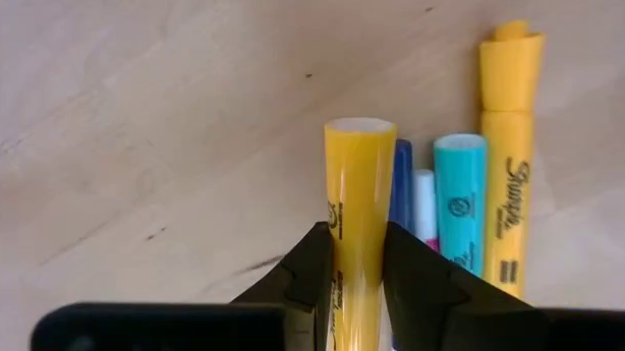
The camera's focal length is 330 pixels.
Which is the more distant of pixel column 5, row 323 and the yellow plastic highlighter marker at column 357, row 206?
Answer:
pixel column 5, row 323
What distance is pixel column 329, row 17 from the camera at (m)? Leave out the unit.
Answer:
0.113
Camera-wise, pixel column 65, row 102 or pixel column 135, row 281, which is closer?
Answer:
pixel column 65, row 102
Can you tell how far pixel column 331, row 188 is from the camera (m)? Leave out the unit.
Answer:
0.089
Which is closer to where the photo was taken from, pixel column 47, row 99 or pixel column 154, row 248?
Answer:
pixel column 47, row 99
